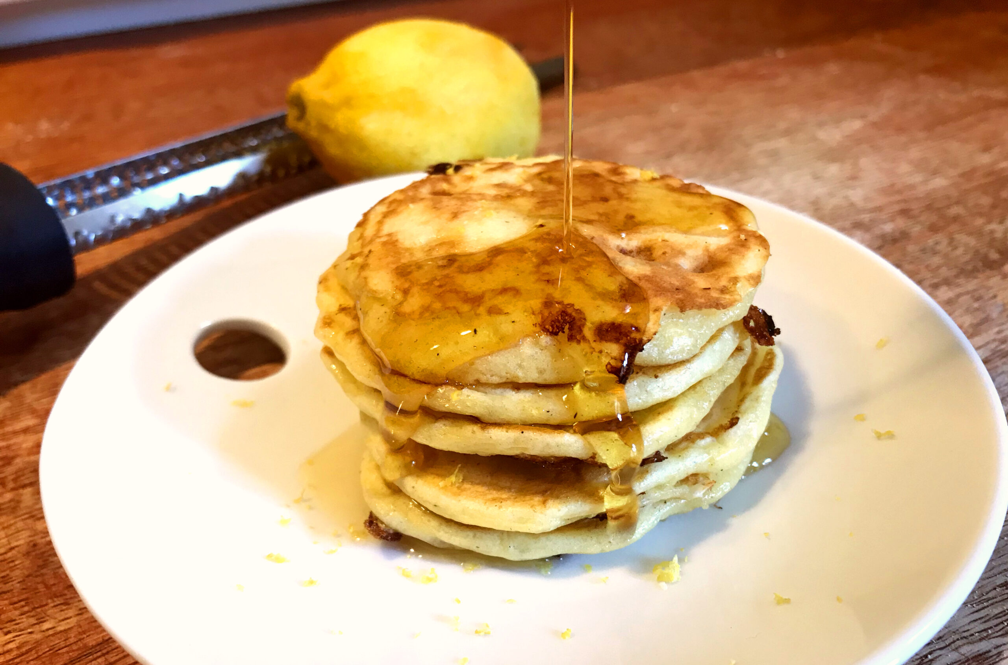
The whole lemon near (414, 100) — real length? 3.2in.
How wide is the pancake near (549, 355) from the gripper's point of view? 3.8in.
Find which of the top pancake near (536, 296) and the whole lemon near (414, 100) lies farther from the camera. The whole lemon.
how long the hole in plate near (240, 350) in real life 1.0in.
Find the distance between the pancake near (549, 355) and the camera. 7.5in.
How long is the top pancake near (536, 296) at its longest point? 3.8in.
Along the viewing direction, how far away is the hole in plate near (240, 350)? 10.5in.
